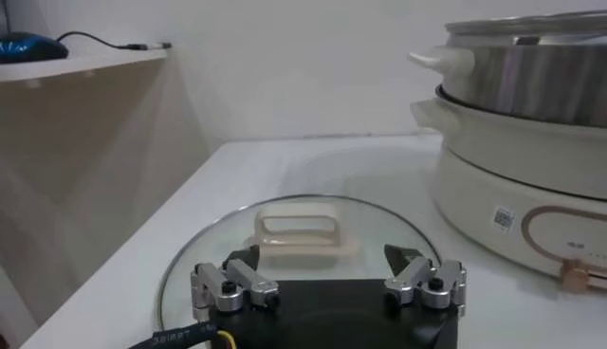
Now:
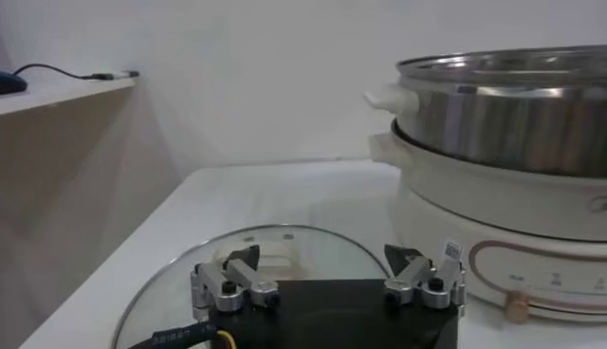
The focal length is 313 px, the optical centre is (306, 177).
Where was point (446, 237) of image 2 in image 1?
[495, 204]
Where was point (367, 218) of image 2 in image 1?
[403, 190]
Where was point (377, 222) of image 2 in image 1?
[414, 194]
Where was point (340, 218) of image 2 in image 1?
[374, 190]
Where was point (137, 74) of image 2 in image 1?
[170, 46]
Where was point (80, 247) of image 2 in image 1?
[112, 219]
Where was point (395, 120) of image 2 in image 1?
[441, 86]
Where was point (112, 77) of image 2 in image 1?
[146, 47]
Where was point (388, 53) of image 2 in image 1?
[426, 23]
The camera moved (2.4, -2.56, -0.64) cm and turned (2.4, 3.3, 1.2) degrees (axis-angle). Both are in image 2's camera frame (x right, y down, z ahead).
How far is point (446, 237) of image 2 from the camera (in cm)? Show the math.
In image 1: (495, 204)
Lens distortion: small
Corrected for the turn = (495, 204) rotated by (-2.4, -3.3, -1.2) degrees = (473, 213)
Parallax in x = 473 − 446 = 27 px
Pixels from centre = 473 − 306 = 167 px
Depth = (focal length × move right − pixels from centre × move ahead) / parallax = (313 × 2.4 − 167 × (-0.64)) / 27 = (751.2 − (-106.88)) / 27 = 858.08 / 27 = 31.8 cm
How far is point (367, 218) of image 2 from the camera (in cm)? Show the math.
In image 1: (403, 190)
Lens distortion: small
Corrected for the turn = (403, 190) rotated by (-2.4, -3.3, -1.2) degrees = (384, 201)
Parallax in x = 384 − 367 = 17 px
Pixels from centre = 384 − 306 = 78 px
Depth = (focal length × move right − pixels from centre × move ahead) / parallax = (313 × 2.4 − 78 × (-0.64)) / 17 = (751.2 − (-49.92)) / 17 = 801.12 / 17 = 47.1 cm
